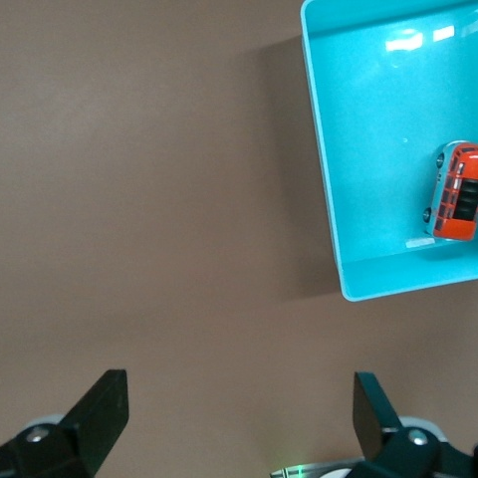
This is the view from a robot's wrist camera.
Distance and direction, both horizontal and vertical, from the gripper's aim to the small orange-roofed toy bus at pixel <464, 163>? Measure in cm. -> Depth aside, aligning with the small orange-roofed toy bus at pixel <464, 163> needs a move of 24.5 cm right and 11.6 cm up.
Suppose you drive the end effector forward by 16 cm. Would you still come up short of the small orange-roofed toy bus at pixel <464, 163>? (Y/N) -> Y
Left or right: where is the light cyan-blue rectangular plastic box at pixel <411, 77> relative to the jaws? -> With the gripper as reference, the light cyan-blue rectangular plastic box at pixel <411, 77> sits to the right.
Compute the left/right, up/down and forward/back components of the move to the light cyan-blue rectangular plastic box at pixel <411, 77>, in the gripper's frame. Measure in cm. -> In the end effector's frame, the offset from the fingertips to the light cyan-blue rectangular plastic box at pixel <411, 77> is 19.1 cm right, 22.5 cm up and 33.8 cm forward.
